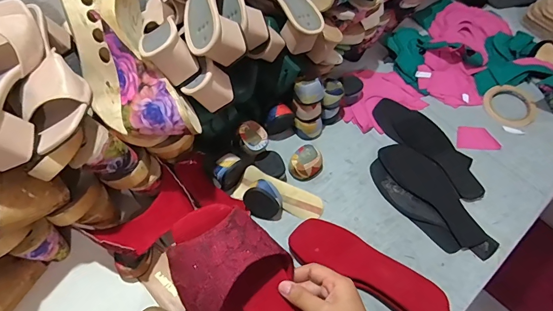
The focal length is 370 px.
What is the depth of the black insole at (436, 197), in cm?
63.7
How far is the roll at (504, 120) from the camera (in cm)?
75.7
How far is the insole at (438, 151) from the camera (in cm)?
69.6
